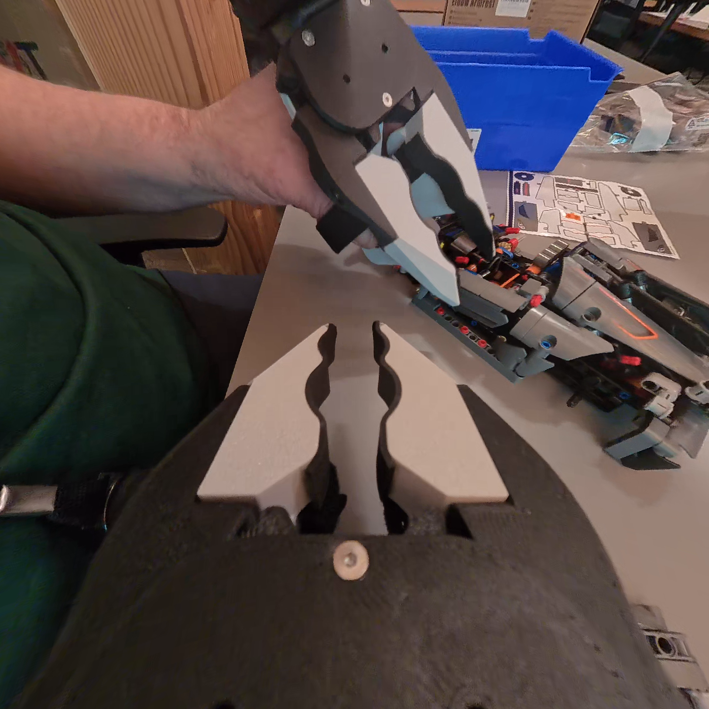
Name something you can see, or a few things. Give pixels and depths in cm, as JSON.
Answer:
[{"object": "plastic bag", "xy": [644, 115], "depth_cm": 38.9}, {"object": "blue bin", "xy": [517, 96], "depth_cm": 32.3}, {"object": "car", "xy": [575, 319], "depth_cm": 17.6}]

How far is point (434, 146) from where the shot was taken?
16.9 centimetres

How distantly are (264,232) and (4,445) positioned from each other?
610 millimetres

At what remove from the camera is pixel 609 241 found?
0.30 meters

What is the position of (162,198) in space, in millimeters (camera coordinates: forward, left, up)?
(229, 148, 120)

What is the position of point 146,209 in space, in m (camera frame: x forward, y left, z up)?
(0.244, 0.171, 0.119)

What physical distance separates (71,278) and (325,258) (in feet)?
0.60

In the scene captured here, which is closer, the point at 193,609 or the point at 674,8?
the point at 193,609

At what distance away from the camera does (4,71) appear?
0.669 feet

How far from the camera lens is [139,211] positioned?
0.25 m

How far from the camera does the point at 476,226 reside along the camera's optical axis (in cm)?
19.5

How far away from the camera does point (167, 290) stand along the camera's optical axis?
0.29 m

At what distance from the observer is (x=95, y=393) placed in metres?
0.14

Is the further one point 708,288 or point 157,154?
point 708,288

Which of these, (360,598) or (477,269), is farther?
(477,269)

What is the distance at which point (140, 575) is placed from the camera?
0.05 meters

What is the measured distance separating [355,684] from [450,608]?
0.053ft

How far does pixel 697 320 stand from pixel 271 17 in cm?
26.4
